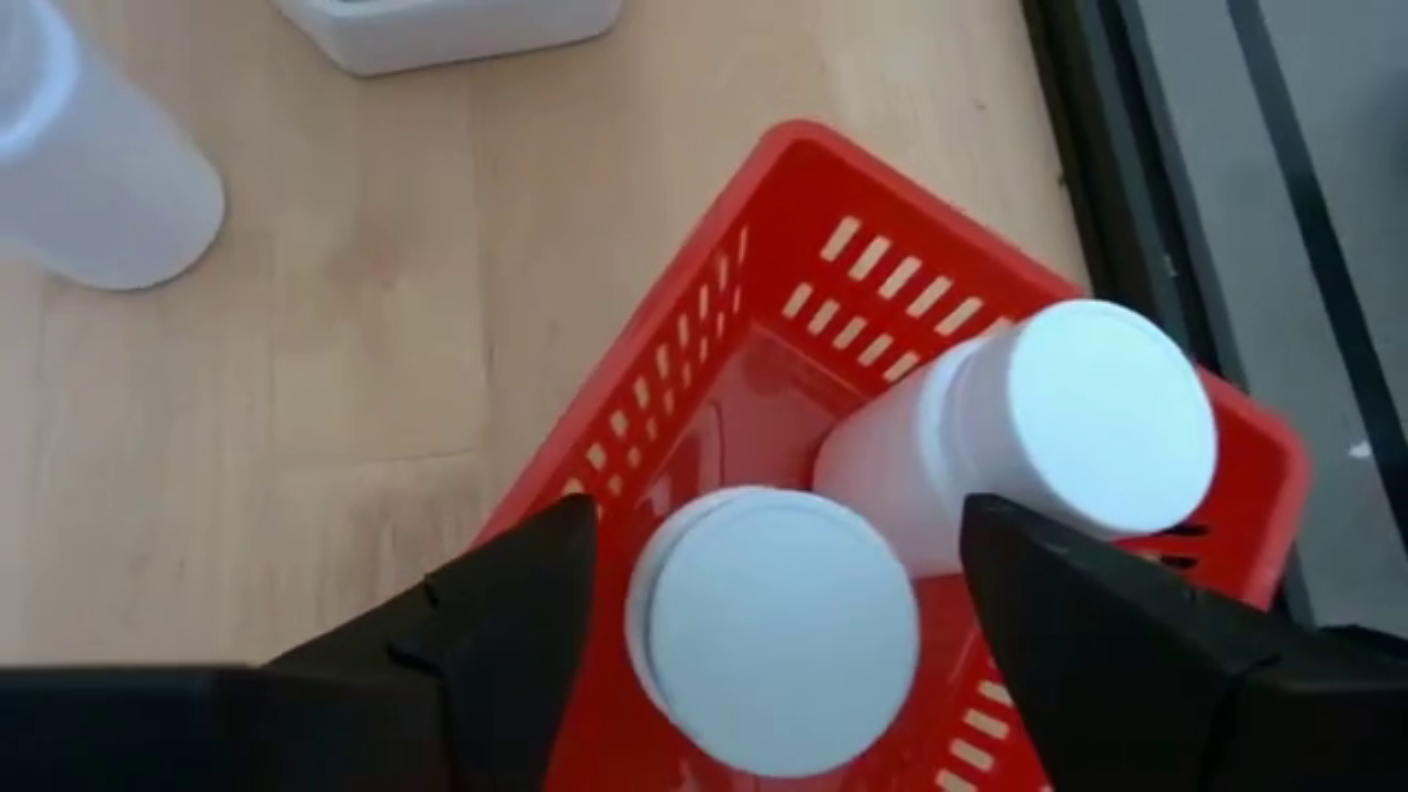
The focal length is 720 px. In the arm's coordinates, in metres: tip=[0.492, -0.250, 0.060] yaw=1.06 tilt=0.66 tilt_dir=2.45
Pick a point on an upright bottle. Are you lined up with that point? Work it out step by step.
Upright bottle: pixel (775, 628)
Spot straight below the gripper: (777, 521)
Gap right in the image ≈ -0.004 m
Gap up in the image ≈ -0.016 m
Image right, in the arm's axes = (cos(yaw), sin(yaw)) = (cos(1.06), sin(1.06)) = (0.489, 0.872)
Image up, in the arm's axes = (-sin(yaw), cos(yaw)) = (-0.872, 0.489)
Move = gap right * image right + gap up * image up = -0.004 * (0.489, 0.872) + (-0.016) * (-0.872, 0.489) = (0.012, -0.011) m
New position = tip + move = (0.492, -0.250) + (0.012, -0.011) = (0.504, -0.261) m
Length of the move = sqrt(0.012^2 + (-0.011)^2) = 0.016 m
Lined up (within 0.02 m)? 0.016 < 0.02, so yes
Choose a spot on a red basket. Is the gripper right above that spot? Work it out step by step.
Red basket: pixel (749, 331)
Spot straight below the gripper: (777, 521)
Gap right in the image ≈ 0.005 m (as if seen from straight overhead; perspective puts the point's pixel left of the landing spot)
Gap up in the image ≈ 0.050 m
Image right, in the arm's axes = (cos(yaw), sin(yaw)) = (cos(1.06), sin(1.06)) = (0.489, 0.872)
Image up, in the arm's axes = (-sin(yaw), cos(yaw)) = (-0.872, 0.489)
Move = gap right * image right + gap up * image up = 0.005 * (0.489, 0.872) + 0.050 * (-0.872, 0.489) = (-0.041, 0.029) m
New position = tip + move = (0.492, -0.250) + (-0.041, 0.029) = (0.451, -0.221) m
Length of the move = sqrt((-0.041)^2 + 0.029^2) = 0.050 m
Lined up (within 0.02 m)? 0.050 >= 0.02, so no
